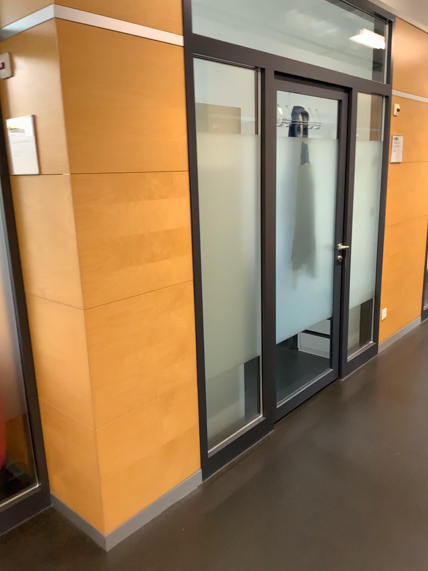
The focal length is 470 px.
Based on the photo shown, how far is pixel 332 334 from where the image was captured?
349cm

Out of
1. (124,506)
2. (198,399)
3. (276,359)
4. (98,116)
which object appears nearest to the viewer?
(98,116)

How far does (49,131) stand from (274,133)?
147cm

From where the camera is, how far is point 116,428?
6.52 feet

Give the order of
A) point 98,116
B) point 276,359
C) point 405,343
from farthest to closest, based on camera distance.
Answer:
point 405,343, point 276,359, point 98,116

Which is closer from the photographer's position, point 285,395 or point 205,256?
point 205,256

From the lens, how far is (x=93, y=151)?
5.70 ft

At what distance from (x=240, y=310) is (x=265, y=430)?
824 mm

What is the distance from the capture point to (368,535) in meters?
2.07

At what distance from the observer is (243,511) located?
7.35 feet

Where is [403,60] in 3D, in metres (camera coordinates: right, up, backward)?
(1.49, 1.71, -3.71)

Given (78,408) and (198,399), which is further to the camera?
(198,399)

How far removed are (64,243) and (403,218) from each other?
2995mm

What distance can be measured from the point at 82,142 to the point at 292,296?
180 cm

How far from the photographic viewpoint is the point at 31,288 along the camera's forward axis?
6.34 ft

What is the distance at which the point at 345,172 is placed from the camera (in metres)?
3.36

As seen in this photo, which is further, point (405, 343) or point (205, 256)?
point (405, 343)

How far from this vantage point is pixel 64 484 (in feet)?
7.06

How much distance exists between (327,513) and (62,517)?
4.06ft

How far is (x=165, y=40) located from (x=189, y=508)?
209cm

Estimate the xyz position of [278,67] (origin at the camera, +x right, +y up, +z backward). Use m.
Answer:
(0.35, 1.14, -2.54)

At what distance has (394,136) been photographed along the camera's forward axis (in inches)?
147

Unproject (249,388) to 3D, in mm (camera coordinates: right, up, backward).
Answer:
(259, -769, -3348)
